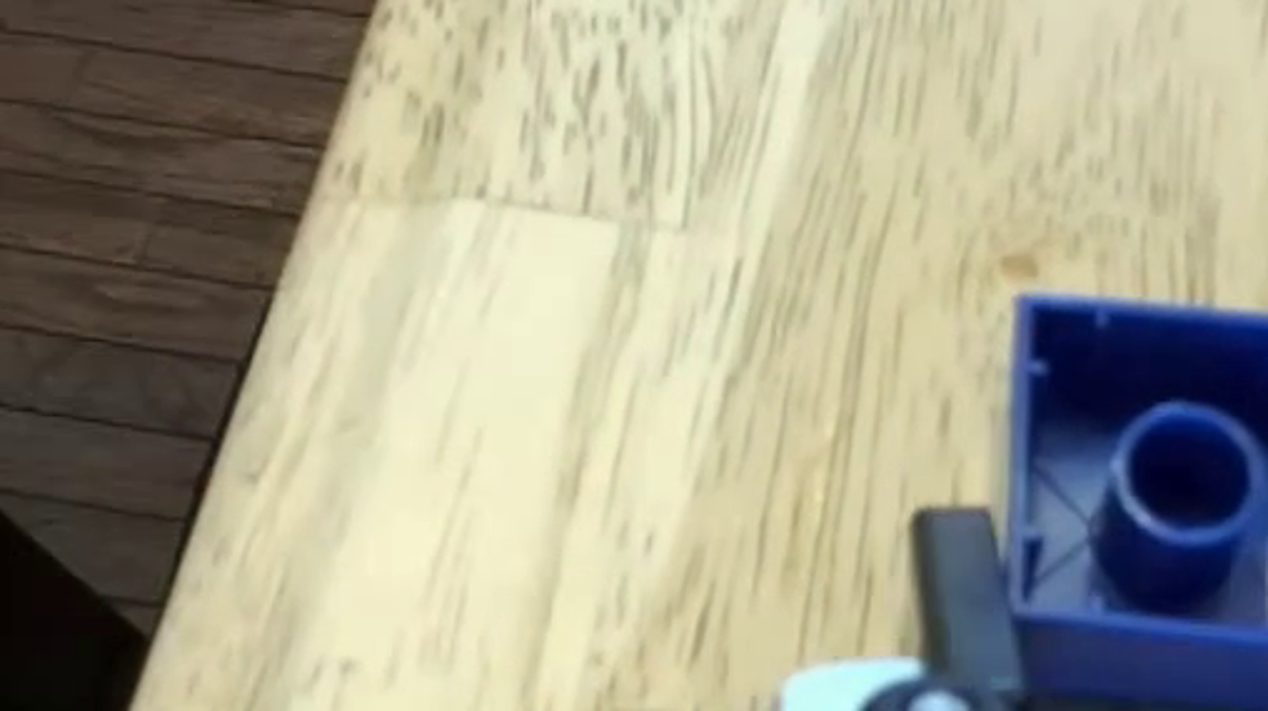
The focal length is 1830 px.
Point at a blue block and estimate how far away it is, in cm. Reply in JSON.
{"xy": [1191, 475], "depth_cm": 16.6}
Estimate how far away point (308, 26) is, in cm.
133.5
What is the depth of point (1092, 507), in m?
0.169
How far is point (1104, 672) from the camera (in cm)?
16.2
